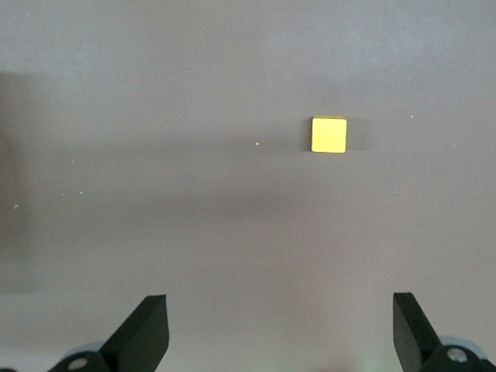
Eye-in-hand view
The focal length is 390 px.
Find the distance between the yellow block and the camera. 56.5 cm.
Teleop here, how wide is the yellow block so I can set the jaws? 5.1 cm.
